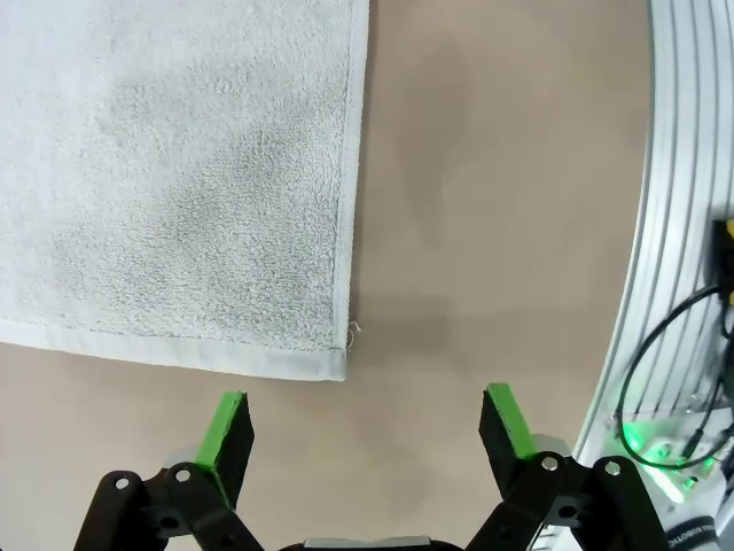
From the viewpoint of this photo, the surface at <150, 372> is one hundred ninety-nine millimetres away.
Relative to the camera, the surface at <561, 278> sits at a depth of one hundred eighty-one millimetres.
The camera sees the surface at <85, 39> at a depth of one hundred forty-six millimetres.
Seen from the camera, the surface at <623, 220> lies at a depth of one hundred seventy-two millimetres.
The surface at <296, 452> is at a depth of two hundred thirteen millimetres.
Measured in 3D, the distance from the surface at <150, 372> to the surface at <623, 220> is two hundred fifty-two millimetres.
